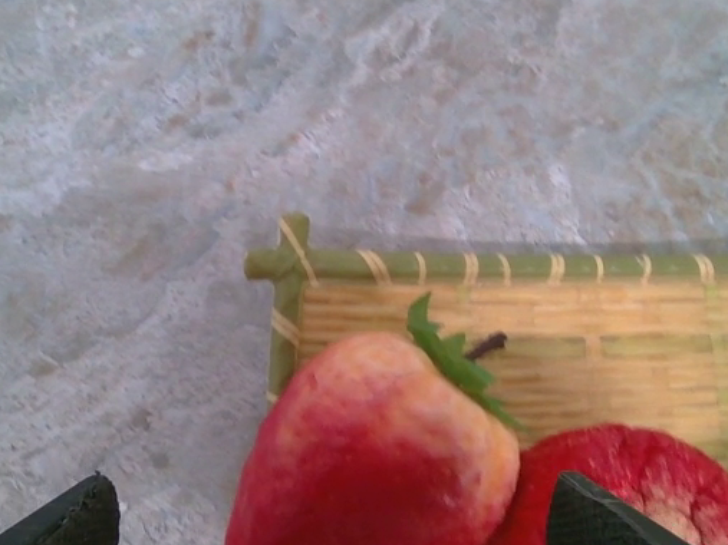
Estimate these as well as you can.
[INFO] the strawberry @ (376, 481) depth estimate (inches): 4.5
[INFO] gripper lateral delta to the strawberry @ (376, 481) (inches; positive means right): 0.4
